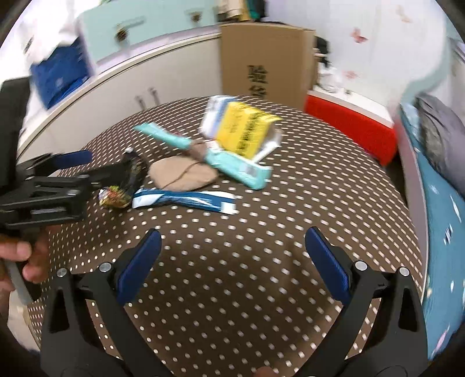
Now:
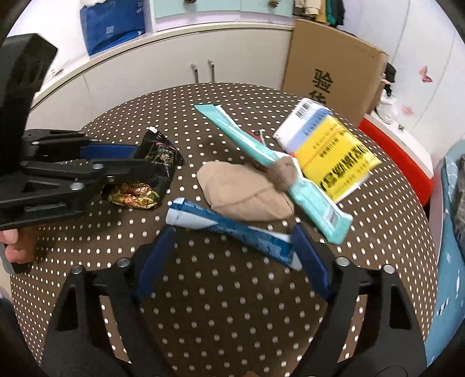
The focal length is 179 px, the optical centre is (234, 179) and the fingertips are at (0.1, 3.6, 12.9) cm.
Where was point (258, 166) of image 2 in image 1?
[184, 152]
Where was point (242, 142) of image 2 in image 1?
[166, 140]
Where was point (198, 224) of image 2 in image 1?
[151, 199]
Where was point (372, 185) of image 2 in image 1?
[292, 141]
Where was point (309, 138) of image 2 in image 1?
[221, 123]
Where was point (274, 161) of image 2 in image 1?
[188, 144]
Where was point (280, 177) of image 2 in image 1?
[196, 153]
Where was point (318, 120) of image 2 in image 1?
[223, 108]
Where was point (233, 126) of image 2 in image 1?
[159, 131]
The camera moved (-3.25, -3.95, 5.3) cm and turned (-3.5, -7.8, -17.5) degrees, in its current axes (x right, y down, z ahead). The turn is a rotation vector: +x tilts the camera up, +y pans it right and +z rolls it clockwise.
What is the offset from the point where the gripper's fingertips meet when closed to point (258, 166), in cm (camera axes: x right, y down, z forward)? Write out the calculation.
Same point in image 1: (184, 152)
Lens distortion: small
Without the rotation = (184, 152) rotated by (3.5, 7.8, 17.5) degrees = (220, 132)
Disparity in x = 220 - 258 = -38 px
Pixels from centre = 220 - 234 = -14 px
Depth = (focal length * move right - pixels from centre * move ahead) / disparity = (179 * (-3.25) - (-14) * 5.3) / (-38) = (-581.75 - (-74.2)) / (-38) = -507.55 / (-38) = 13.4 cm
Right of the camera = (x - centre x) * depth / focal length = (258 - 234) * 13.4 / 179 = 1.8 cm
Down from the camera = (y - centre y) * depth / focal length = (166 - 179) * 13.4 / 179 = -1.0 cm
Offset = (right, down, depth) - fingertips = (1.8, -1.0, 13.4) - (0.1, 3.6, 12.9) = (1.7, -4.6, 0.5) cm
Between the fingers? no
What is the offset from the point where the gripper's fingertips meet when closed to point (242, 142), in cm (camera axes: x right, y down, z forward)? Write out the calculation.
Same point in image 1: (166, 140)
Lens distortion: too large to triangulate
Estimated depth: about 11.3 cm
Right of the camera = (x - centre x) * depth / focal length = (242 - 234) * 11.3 / 179 = 0.5 cm
Down from the camera = (y - centre y) * depth / focal length = (142 - 179) * 11.3 / 179 = -2.3 cm
Offset = (right, down, depth) - fingertips = (0.5, -2.3, 11.3) - (0.1, 3.6, 12.9) = (0.4, -5.9, -1.6) cm
Between the fingers? no
